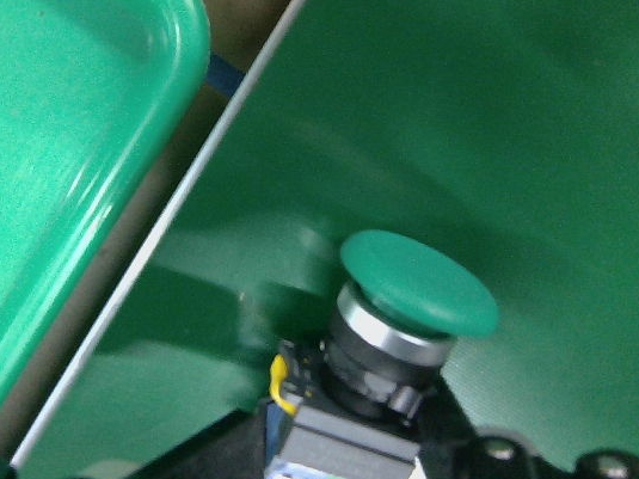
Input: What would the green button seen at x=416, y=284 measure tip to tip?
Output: 1.5 inches
